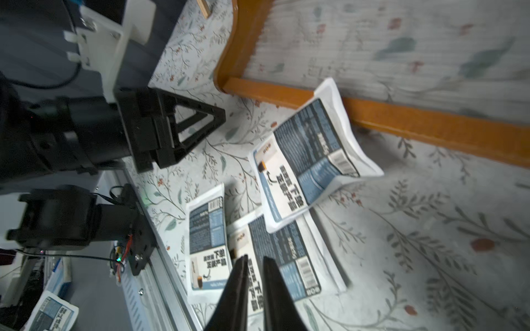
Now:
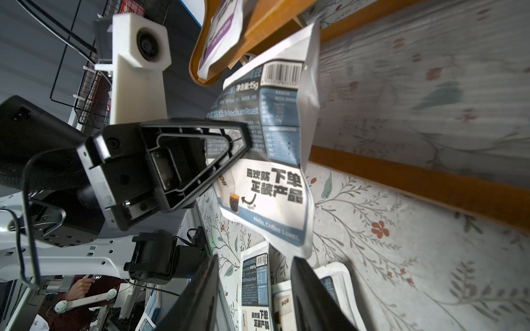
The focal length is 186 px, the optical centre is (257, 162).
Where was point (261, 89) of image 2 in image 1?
moved
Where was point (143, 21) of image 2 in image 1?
moved
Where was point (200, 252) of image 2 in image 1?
[131, 210]
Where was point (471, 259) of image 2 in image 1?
[406, 177]
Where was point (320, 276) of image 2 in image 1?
[278, 211]
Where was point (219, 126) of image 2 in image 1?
moved
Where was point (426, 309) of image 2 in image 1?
[369, 220]
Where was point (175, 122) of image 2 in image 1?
moved
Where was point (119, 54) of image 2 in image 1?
moved
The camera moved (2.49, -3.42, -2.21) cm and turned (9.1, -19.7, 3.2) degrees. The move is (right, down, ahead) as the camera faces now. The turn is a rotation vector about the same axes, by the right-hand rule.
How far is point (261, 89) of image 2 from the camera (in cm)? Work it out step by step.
Match in image 1: it moved, so can't triangulate
Depth by eye ≈ 9.6 cm
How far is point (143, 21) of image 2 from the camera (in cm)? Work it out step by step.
Match in image 1: it moved, so can't triangulate
Depth by eye ≈ 12.7 cm
